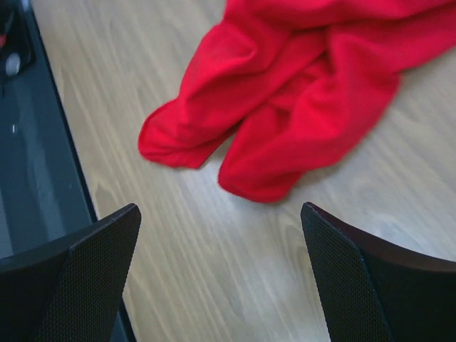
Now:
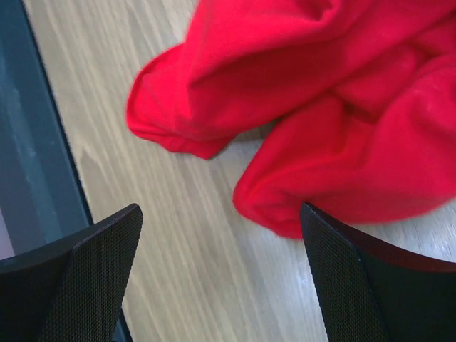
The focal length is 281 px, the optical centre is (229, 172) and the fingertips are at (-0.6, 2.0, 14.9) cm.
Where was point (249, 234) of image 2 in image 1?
[232, 215]
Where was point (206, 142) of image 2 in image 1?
[197, 149]
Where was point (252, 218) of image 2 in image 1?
[231, 190]
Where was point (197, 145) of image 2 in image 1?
[190, 156]
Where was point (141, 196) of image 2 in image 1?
[147, 209]
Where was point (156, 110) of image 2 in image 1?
[161, 133]
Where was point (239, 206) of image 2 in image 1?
[222, 184]
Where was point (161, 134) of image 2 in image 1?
[164, 153]
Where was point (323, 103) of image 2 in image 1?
[263, 111]
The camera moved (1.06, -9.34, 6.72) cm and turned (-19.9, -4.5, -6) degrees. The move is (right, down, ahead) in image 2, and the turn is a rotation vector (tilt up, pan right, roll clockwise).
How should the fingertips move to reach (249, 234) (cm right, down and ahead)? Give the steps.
In image 1: (232, 215)
Lens distortion: small
With the camera's turn undone = (232, 215) rotated by (19.9, 4.5, 6) degrees = (255, 118)
Disparity in y = 118 - 234 = -116 px
Pixels from centre = 118 - 172 = -54 px
Depth = (focal length * move down - pixels from centre * move ahead) / disparity = (281 * (-9.34) - (-54) * 6.72) / (-116) = (-2624.54 - (-362.88)) / (-116) = -2261.66 / (-116) = 19.5 cm
Right of the camera = (x - centre x) * depth / focal length = (249 - 229) * 19.5 / 281 = 1.4 cm
Down from the camera = (y - centre y) * depth / focal length = (234 - 172) * 19.5 / 281 = 4.3 cm
From the fingertips = (right, down, depth) - fingertips = (1.4, 4.3, 19.5) - (-0.6, 2.0, 14.9) = (2.0, 2.3, 4.6) cm
Is that point where the fingertips would close? no
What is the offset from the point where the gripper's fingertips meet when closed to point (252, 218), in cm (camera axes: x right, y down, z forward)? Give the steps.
In image 1: (231, 190)
Lens distortion: small
With the camera's turn undone = (231, 190) rotated by (19.9, 4.5, 6) degrees = (257, 92)
Disparity in y = 92 - 218 = -126 px
Pixels from centre = 92 - 172 = -80 px
Depth = (focal length * move down - pixels from centre * move ahead) / disparity = (281 * (-9.34) - (-80) * 6.72) / (-126) = (-2624.54 - (-537.6)) / (-126) = -2086.94 / (-126) = 16.6 cm
Right of the camera = (x - centre x) * depth / focal length = (252 - 229) * 16.6 / 281 = 1.4 cm
Down from the camera = (y - centre y) * depth / focal length = (218 - 172) * 16.6 / 281 = 2.7 cm
From the fingertips = (right, down, depth) - fingertips = (1.4, 2.7, 16.6) - (-0.6, 2.0, 14.9) = (2.0, 0.7, 1.7) cm
Is that point where the fingertips would close? maybe
